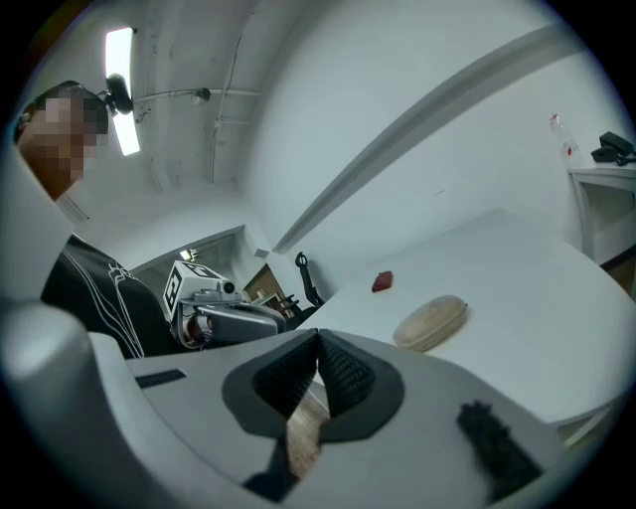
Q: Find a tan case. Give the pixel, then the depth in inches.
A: (430, 323), 8.2 inches
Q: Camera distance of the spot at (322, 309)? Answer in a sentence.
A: By my estimate, the spot at (322, 309) is 29.8 inches from the camera.
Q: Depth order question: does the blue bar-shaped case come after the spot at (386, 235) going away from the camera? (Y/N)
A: I can't tell, because I don't see any blue bar-shaped case.
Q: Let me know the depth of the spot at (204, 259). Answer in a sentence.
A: The distance from the camera to the spot at (204, 259) is 153.8 inches.
